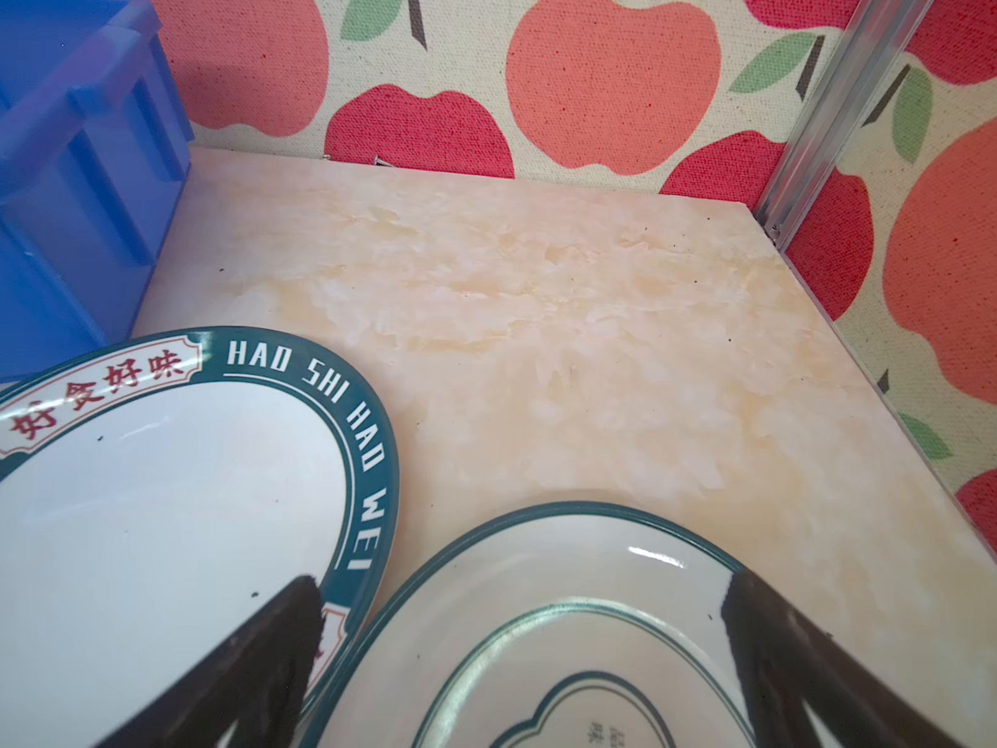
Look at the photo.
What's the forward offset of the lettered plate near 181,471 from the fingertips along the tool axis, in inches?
about 2.9 in

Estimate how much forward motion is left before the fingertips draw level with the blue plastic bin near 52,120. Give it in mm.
about 126 mm

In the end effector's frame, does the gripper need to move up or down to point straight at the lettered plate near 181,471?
down

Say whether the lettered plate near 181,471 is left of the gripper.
yes

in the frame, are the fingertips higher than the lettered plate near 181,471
no

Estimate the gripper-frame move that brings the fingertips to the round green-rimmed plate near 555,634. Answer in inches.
right 0.5 in / down 2.4 in / forward 1.2 in

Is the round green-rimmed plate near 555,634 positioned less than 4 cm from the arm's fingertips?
no

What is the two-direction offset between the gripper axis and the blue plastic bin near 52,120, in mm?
left 182 mm / up 92 mm

